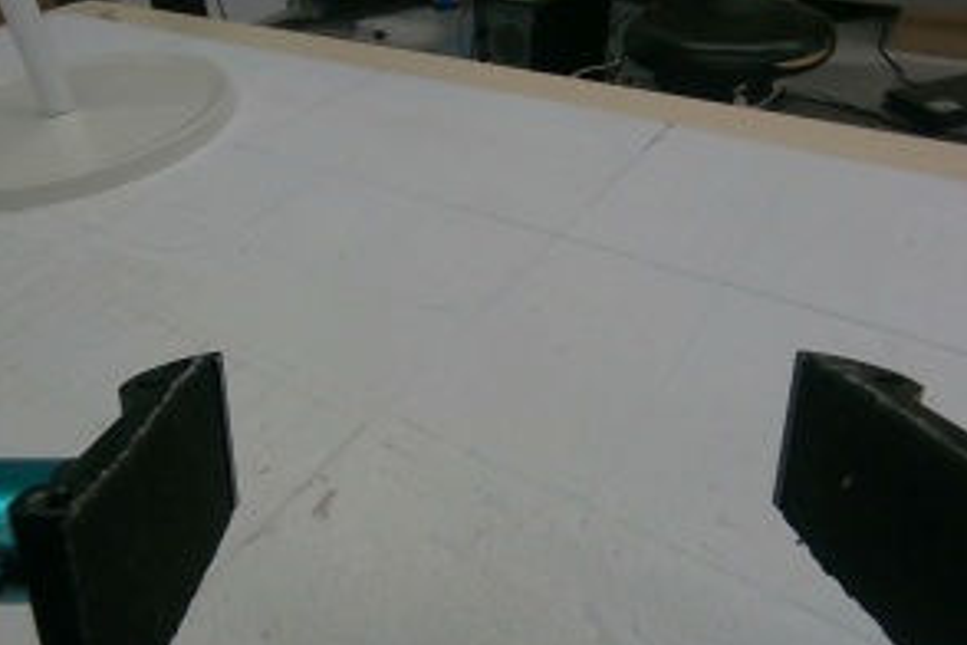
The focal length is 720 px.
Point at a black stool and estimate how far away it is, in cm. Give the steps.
Position in the image: (718, 44)
Endpoints: (626, 47), (833, 47)
Size in the image = 833 - 626 = 207 px
Actual size ≈ 29.0 cm
Depth = focal length * actual size / size in the image = 720 * 29.0 / 207 = 100.9 cm
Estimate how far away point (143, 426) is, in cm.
7.9
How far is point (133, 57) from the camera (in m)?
0.510
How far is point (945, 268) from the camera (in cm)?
26.9
